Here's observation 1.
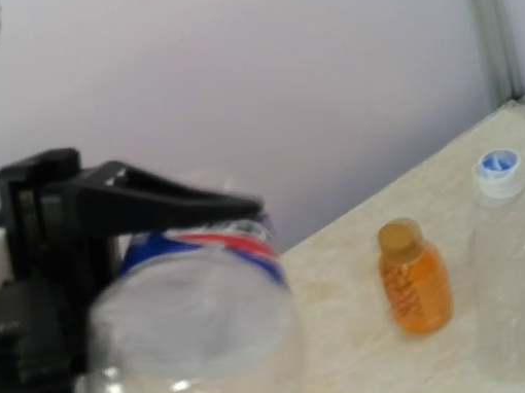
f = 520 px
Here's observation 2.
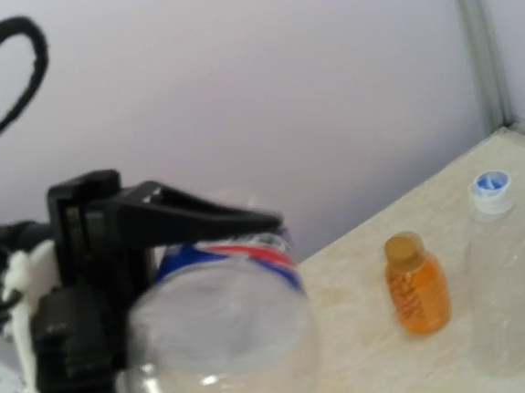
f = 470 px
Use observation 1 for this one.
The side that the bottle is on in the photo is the right.
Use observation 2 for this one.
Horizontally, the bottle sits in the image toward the right.
